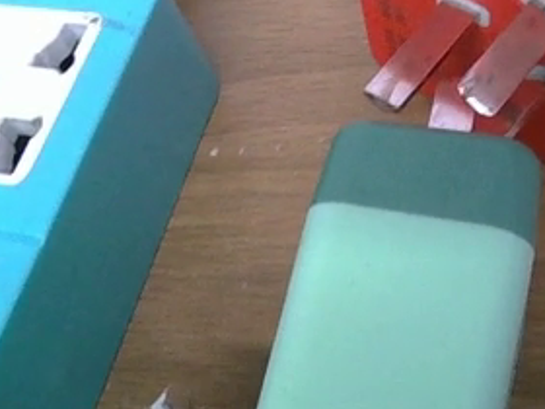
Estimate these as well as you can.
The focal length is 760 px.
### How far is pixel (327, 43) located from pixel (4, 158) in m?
roughly 0.067 m

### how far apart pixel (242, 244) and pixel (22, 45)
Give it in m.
roughly 0.050 m

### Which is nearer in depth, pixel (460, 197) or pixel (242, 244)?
pixel (460, 197)

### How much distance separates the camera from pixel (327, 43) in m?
roughly 0.153 m

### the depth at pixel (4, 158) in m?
roughly 0.120 m

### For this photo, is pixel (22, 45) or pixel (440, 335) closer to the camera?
pixel (440, 335)

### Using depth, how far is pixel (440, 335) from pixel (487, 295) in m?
roughly 0.007 m

